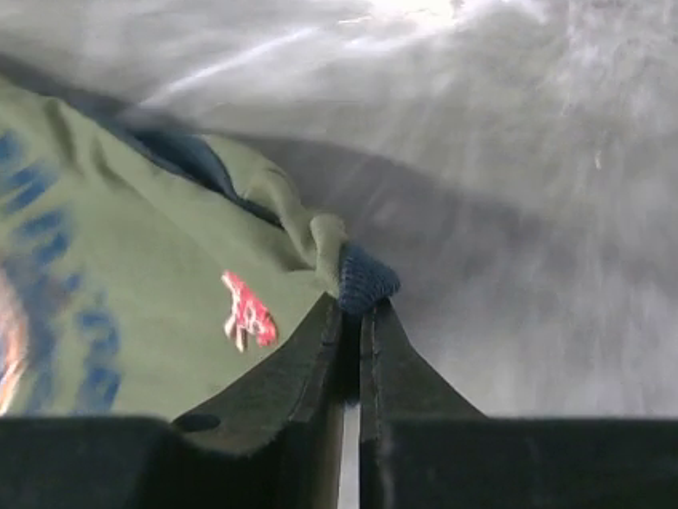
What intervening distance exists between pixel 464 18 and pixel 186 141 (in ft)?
0.36

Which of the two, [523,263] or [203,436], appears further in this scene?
[523,263]

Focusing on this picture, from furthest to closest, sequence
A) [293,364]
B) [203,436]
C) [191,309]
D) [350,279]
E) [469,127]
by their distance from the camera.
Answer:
[191,309]
[469,127]
[350,279]
[293,364]
[203,436]

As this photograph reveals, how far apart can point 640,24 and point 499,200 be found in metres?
0.06

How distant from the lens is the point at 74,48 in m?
0.24

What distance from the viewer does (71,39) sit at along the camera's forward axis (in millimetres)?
242

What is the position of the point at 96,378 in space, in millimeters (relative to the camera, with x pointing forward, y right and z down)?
(285, -106, 54)

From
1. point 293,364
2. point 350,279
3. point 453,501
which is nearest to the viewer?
point 453,501

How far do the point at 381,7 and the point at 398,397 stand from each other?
14.0cm

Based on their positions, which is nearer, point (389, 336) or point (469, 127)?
point (389, 336)

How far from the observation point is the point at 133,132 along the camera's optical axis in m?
0.24

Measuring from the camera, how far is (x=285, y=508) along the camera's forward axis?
0.06m

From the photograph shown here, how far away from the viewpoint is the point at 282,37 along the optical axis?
205mm

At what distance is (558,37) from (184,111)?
133mm

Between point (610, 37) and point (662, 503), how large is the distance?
0.16m

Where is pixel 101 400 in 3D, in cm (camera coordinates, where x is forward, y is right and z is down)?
(28.8, -10.5, 6.5)

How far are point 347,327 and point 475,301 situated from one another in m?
0.09

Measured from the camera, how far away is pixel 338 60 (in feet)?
0.65

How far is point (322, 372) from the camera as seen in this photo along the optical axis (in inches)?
3.80

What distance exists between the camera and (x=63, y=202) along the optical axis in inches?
10.16

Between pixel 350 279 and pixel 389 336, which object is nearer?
pixel 389 336

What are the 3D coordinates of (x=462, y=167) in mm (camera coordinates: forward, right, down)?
(193, 39, -27)

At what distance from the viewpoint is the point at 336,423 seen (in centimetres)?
10.6
